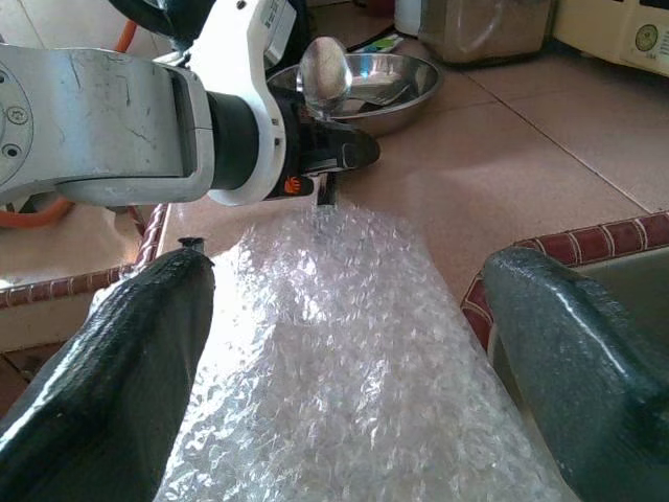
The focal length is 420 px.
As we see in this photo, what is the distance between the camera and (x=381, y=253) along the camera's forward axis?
0.605ft

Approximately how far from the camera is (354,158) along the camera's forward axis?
25.6 cm

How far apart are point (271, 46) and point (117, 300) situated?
193 mm

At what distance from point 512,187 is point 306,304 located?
179mm

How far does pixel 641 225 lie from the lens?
0.768ft

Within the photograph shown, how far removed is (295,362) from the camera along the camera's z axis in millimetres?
149

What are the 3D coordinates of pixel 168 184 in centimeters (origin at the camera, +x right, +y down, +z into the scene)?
(-6.8, -2.4, 17.2)

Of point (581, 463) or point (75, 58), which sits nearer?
point (581, 463)

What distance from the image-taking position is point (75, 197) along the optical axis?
0.158 meters

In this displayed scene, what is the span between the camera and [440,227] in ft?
0.820

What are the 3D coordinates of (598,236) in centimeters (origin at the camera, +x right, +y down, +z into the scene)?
(15.1, -0.3, 23.1)

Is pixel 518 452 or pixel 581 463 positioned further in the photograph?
pixel 518 452

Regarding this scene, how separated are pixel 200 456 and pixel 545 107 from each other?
0.370 meters

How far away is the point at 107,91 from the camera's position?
0.503 ft

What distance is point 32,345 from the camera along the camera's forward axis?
476 mm

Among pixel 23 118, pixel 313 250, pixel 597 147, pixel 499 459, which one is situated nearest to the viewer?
pixel 499 459

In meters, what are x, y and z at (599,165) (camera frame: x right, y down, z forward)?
(0.183, -0.053, 0.280)

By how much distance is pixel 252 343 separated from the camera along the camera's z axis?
0.160m

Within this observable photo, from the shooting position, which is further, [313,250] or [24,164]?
[313,250]

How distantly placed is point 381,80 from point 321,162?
0.208 meters

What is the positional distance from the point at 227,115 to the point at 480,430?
168 millimetres

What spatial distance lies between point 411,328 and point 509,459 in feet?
0.164

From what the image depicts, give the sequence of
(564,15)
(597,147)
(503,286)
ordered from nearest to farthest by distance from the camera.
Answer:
(503,286), (597,147), (564,15)
